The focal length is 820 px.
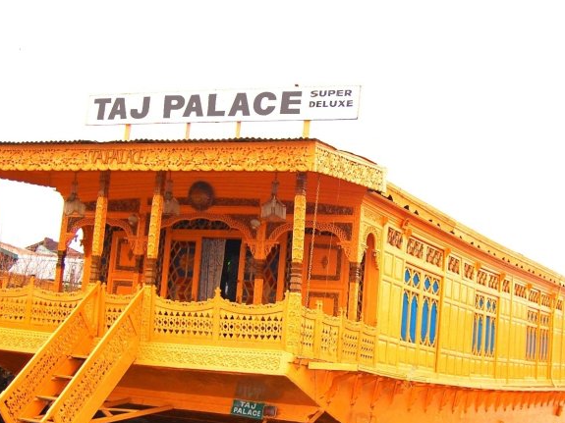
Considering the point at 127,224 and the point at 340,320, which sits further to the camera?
the point at 127,224

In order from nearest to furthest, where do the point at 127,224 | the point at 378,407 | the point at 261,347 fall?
the point at 261,347
the point at 378,407
the point at 127,224

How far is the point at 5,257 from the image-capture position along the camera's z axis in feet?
101

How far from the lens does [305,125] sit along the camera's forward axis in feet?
41.8

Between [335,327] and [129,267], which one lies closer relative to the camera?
[335,327]

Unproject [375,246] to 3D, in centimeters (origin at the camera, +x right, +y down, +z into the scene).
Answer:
(156, 59, 1363)

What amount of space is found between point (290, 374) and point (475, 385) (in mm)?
6481

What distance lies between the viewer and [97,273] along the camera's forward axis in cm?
1342

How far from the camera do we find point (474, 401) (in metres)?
16.6

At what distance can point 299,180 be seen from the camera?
37.6 feet

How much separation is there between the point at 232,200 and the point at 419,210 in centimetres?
330

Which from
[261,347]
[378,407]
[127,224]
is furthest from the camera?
[127,224]

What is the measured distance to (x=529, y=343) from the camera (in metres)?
21.4

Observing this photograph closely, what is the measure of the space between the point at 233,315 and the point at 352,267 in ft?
9.44

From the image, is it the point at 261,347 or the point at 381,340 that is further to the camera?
the point at 381,340

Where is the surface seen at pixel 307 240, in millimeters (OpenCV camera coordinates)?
(439, 523, 14568)

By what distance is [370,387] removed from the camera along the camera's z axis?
1266cm

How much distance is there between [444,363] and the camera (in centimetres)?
1600

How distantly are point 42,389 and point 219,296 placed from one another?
102 inches

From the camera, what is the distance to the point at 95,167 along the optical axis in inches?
496

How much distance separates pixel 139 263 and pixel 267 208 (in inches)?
146

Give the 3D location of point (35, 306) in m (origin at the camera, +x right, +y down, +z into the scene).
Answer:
(-3.71, 1.45, 12.84)

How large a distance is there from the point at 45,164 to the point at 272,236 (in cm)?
379
